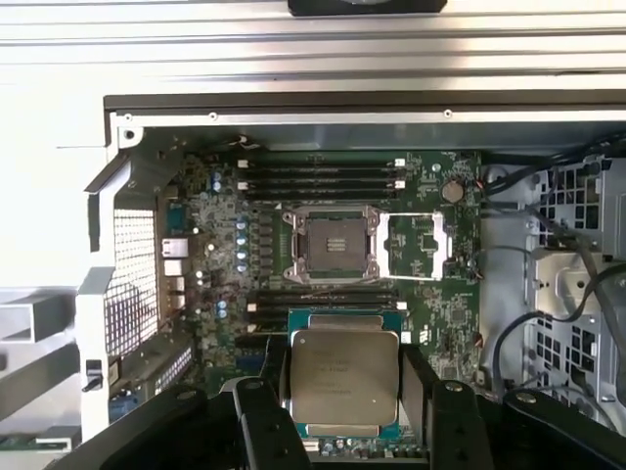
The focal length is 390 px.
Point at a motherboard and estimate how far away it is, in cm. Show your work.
Location: (353, 230)
Endpoints: (192, 266), (475, 263)
Size in the image = √((475 - 192)² + (266 - 263)²) = 283 px
Physical size ≈ 27.8 cm
Depth = focal length · physical size / size in the image = 390 · 27.8 / 283 = 38.3 cm
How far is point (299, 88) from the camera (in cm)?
22.6
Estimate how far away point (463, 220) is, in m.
0.381
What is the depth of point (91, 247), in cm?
24.4
